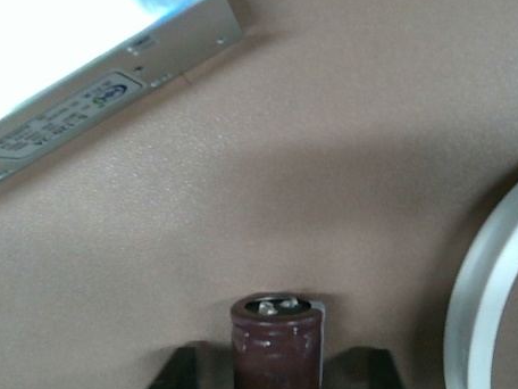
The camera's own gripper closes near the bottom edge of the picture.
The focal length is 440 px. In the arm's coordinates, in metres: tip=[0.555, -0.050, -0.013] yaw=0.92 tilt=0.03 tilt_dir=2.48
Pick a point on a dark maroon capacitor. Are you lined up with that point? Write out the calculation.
Dark maroon capacitor: pixel (276, 329)
Spot straight below the gripper: (281, 384)
Gap right in the image ~ 0.001 m
Gap up in the image ~ 0.031 m
Image right, in the arm's axes = (cos(yaw), sin(yaw)) = (cos(0.92), sin(0.92)) = (0.606, 0.796)
Image up, in the arm's axes = (-sin(yaw), cos(yaw)) = (-0.796, 0.606)
Move = gap right * image right + gap up * image up = 0.001 * (0.606, 0.796) + 0.031 * (-0.796, 0.606) = (-0.024, 0.020) m
New position = tip + move = (0.555, -0.050) + (-0.024, 0.020) = (0.531, -0.030) m
Distance to move = sqrt((-0.024)**2 + 0.020**2) = 0.031 m
Lined up (within 0.02 m)? 0.031 >= 0.02, so no
